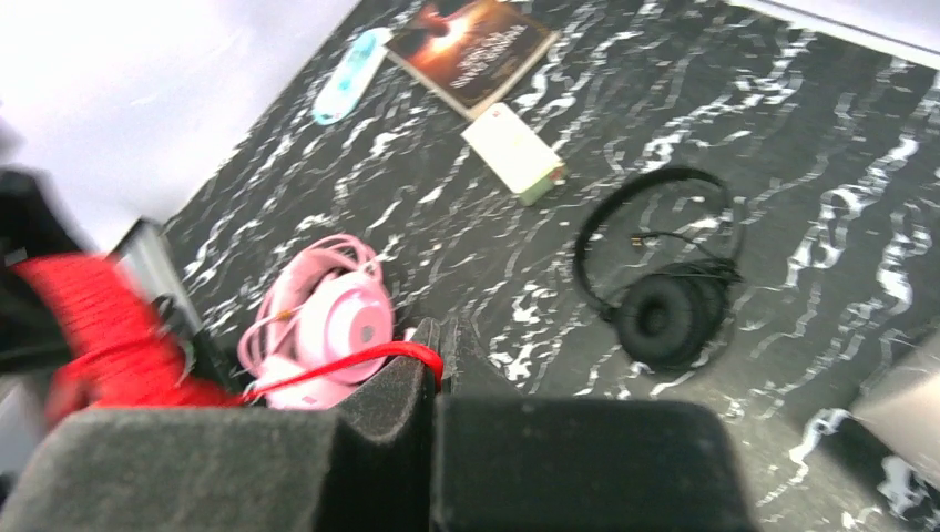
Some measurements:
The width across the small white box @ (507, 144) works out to 5.7 centimeters.
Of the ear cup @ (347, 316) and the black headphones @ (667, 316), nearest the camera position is the black headphones.
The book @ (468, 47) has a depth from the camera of 61.5 centimeters.
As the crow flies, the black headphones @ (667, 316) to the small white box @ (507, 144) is 25.3 centimeters.
